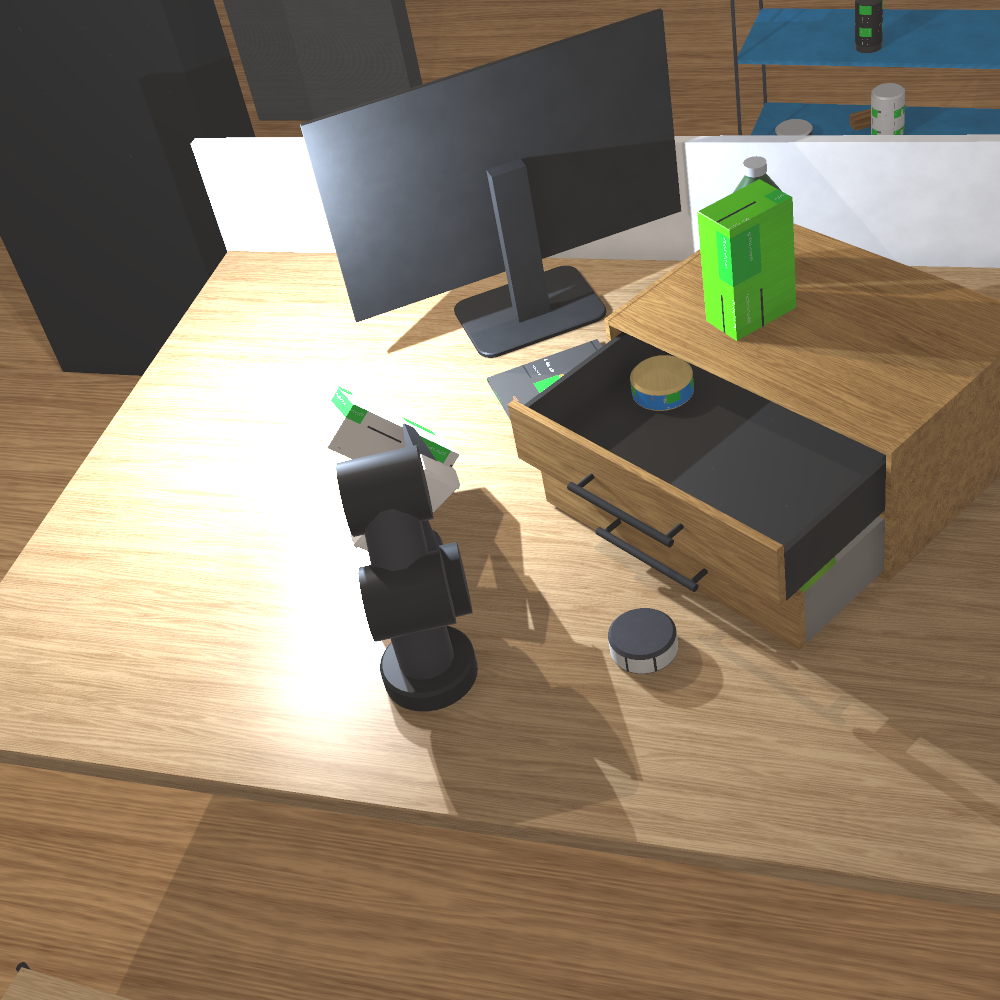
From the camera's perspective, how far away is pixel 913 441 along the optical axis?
1746 mm

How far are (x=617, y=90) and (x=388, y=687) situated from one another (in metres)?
0.979

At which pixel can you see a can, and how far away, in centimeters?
(662, 383), 198.7 centimeters

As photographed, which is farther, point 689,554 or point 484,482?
point 484,482

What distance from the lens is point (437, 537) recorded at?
6.146 ft

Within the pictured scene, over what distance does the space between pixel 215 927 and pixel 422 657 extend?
1.177 metres

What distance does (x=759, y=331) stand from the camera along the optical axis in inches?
75.80

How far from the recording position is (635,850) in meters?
1.657

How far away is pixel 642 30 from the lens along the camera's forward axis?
216.5cm

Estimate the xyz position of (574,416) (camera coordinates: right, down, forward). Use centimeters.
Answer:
(10.1, -11.4, 201.0)

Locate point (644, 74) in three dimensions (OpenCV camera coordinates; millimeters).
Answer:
(216, -637, 2211)

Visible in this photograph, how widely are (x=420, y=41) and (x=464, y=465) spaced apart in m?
3.502

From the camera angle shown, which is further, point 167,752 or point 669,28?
point 669,28

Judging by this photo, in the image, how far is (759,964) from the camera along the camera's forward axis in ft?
8.172

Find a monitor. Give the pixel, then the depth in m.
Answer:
[501,180], 2.208 m

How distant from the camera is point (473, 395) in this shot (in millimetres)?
2279

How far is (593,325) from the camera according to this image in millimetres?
2360

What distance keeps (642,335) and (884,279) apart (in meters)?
0.331

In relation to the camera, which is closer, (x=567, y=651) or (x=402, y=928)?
(x=567, y=651)
